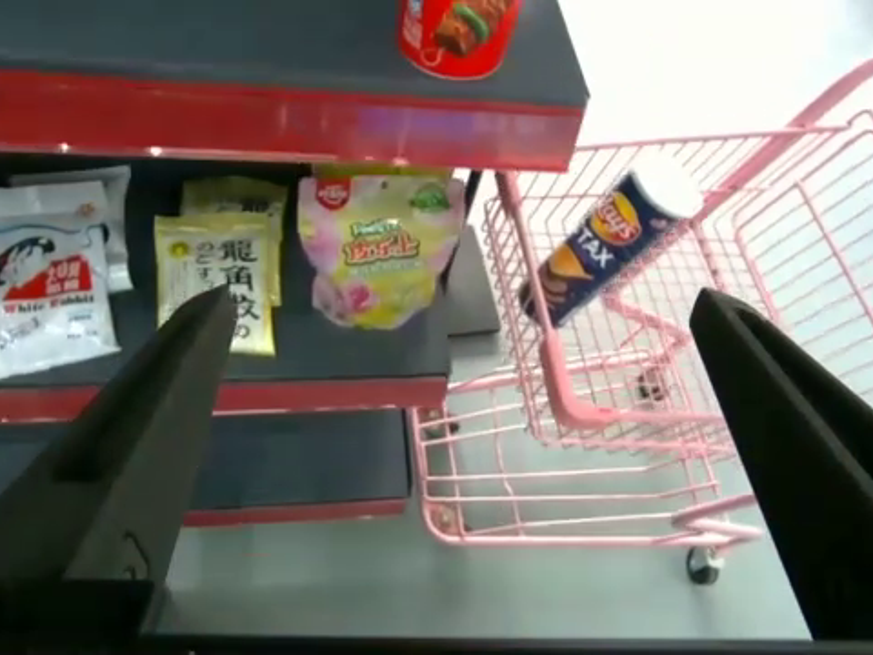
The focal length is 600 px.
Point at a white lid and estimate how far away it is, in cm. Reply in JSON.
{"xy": [664, 182], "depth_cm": 48.8}
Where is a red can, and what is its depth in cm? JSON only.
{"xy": [455, 30], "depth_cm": 30.3}
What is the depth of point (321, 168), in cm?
58.1
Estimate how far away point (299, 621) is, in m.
1.017
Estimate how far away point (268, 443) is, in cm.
101.7
